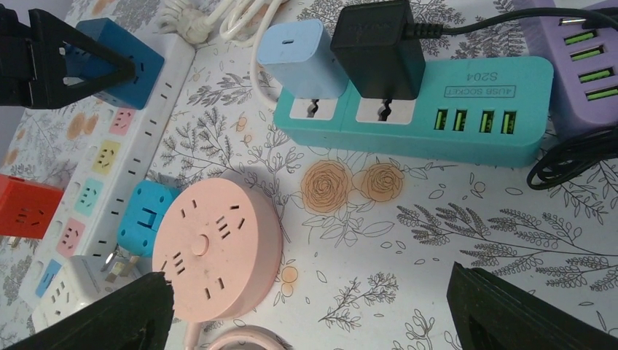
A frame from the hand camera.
If the white plug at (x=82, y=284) switched sides relative to the gripper, would it end up on the camera's left? Answer: No.
Suppose the picture were reflected as in a mirror. Where would the gripper sit relative to the white plug, left or right? Answer: Left.
Suppose a toy car drives from the small blue block at (x=153, y=196) straight to the photo's left side. Does it have to cross the middle of the photo? Answer: No.
Turn the image upside down: which of the white plug or the small blue block at (x=153, y=196) would now appear higher? Answer: The white plug.
